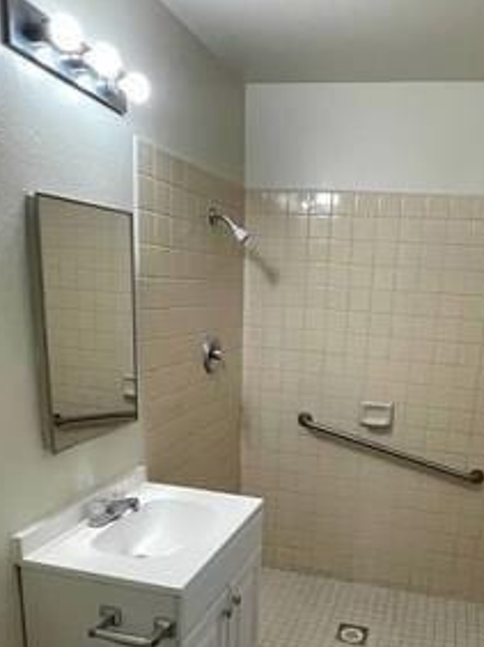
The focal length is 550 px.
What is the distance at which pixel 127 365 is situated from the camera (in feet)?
5.99

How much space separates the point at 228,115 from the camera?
2.59 metres

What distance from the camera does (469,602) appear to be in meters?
2.40

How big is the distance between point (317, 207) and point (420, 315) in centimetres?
69

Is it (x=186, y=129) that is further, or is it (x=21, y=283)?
(x=186, y=129)

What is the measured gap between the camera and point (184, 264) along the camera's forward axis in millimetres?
2203

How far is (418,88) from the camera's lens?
2481 millimetres

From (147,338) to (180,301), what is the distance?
10.5 inches

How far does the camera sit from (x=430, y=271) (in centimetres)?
248

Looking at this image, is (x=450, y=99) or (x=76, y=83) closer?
(x=76, y=83)

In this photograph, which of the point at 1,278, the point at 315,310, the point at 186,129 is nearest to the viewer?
the point at 1,278

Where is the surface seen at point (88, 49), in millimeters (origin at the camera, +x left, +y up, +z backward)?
(348, 629, -1540)

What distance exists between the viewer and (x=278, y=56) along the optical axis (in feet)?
7.80

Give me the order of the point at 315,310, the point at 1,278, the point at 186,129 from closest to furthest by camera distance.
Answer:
the point at 1,278
the point at 186,129
the point at 315,310

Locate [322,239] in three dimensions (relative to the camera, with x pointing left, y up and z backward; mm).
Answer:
(-395, 362, -2645)

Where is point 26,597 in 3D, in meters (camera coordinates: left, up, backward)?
(0.55, -0.71, -1.39)

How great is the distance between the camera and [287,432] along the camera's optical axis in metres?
2.76

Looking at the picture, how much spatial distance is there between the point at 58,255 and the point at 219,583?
3.16ft

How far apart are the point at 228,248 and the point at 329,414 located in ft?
2.99

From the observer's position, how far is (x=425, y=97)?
97.4 inches

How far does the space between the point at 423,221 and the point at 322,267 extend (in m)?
0.50

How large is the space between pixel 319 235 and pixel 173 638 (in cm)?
190
